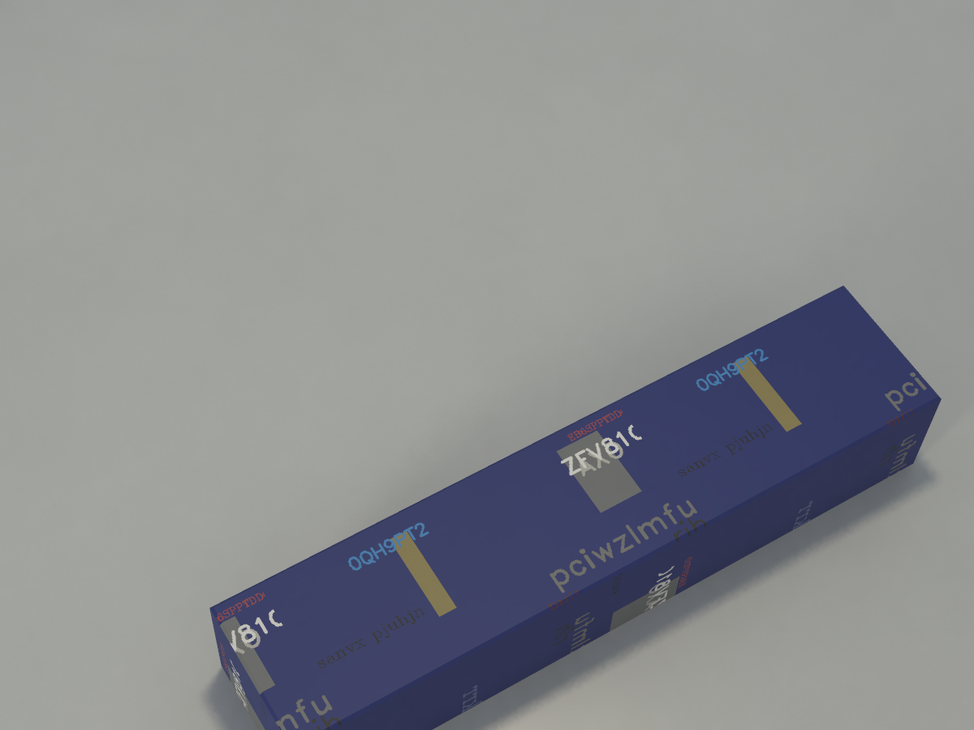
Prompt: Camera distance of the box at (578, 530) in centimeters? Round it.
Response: 47

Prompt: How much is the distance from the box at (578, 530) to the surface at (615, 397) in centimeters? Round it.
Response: 7

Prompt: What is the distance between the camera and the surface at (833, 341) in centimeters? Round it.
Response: 51

